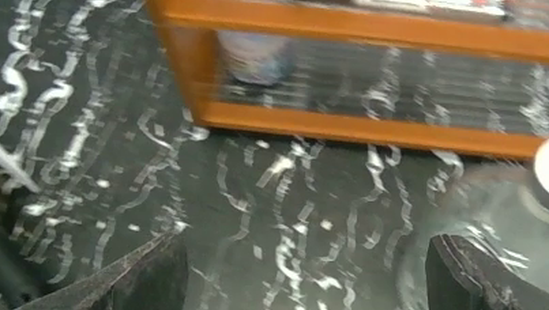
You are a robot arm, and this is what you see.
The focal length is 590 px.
estimated depth of point (466, 84) (cm) = 53
more remote of point (147, 227) and the upright white-capped bottle at (537, 214) = point (147, 227)
depth of point (51, 195) (cm) = 51
depth reading for point (437, 16) (cm) = 37
point (326, 159) camera range (cm) = 51
